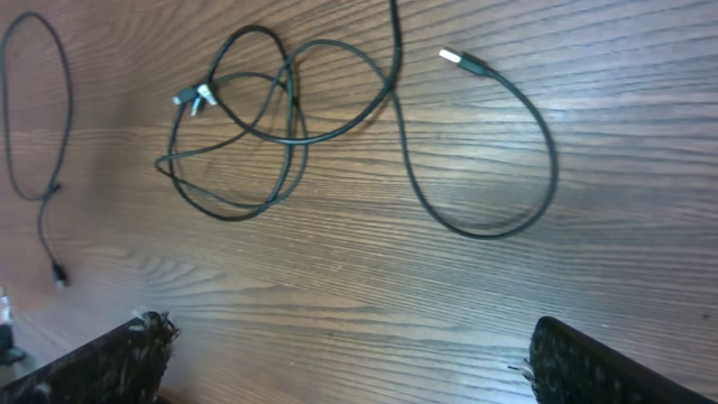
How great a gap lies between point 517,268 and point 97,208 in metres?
0.542

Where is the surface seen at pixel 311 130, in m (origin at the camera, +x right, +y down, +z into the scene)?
(-0.039, -0.060, 0.315)

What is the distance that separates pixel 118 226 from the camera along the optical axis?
19.16 inches

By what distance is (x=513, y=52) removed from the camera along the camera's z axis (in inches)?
9.12

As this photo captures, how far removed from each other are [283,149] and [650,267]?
28.2 centimetres

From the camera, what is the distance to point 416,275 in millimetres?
287

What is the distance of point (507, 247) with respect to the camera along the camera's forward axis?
0.251 meters

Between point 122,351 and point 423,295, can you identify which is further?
point 423,295

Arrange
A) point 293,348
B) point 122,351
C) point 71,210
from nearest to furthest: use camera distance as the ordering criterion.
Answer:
1. point 122,351
2. point 293,348
3. point 71,210

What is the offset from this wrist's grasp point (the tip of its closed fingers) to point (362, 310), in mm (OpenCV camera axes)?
(6, 61, 221)

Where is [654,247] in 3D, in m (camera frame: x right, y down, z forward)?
(0.174, 0.028, 0.210)

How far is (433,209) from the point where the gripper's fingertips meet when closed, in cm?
18.9

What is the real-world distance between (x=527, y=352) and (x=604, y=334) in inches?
1.95

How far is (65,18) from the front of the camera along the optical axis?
1.575ft

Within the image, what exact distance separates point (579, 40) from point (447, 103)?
8.5 cm

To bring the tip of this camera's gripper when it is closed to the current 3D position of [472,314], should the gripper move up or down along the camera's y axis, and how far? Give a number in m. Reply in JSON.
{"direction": "down", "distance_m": 0.050}

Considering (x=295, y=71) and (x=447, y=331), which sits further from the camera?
(x=295, y=71)

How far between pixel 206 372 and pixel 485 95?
0.432m

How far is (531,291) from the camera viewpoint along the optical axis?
24.7 centimetres

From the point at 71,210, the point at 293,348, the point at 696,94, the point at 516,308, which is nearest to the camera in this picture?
the point at 696,94

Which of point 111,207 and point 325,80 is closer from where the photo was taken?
point 325,80

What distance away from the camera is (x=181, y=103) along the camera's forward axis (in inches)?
14.39

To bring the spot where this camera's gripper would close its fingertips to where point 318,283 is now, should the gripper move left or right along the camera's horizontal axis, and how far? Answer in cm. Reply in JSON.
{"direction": "left", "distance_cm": 3.5}

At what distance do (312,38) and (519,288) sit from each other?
0.251 meters

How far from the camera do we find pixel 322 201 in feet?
1.049

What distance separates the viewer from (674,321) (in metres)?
0.211

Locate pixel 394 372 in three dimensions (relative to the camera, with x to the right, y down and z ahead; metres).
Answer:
(0.033, 0.147, 0.309)
